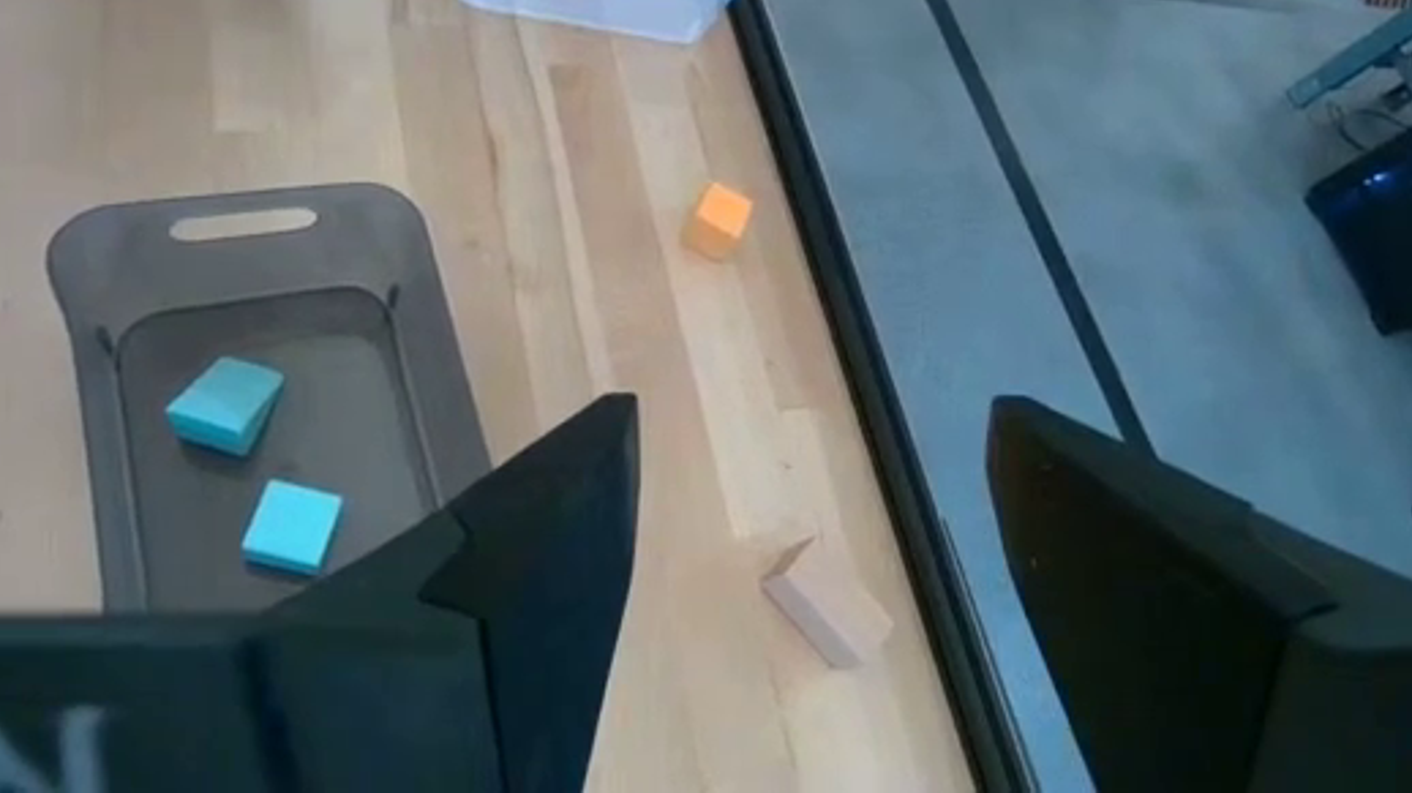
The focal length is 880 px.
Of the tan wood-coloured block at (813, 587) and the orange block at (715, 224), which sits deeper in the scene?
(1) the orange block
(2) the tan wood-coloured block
(1)

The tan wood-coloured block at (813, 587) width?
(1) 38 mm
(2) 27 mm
(1)

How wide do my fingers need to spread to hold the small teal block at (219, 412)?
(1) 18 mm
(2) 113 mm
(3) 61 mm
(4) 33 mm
(4)

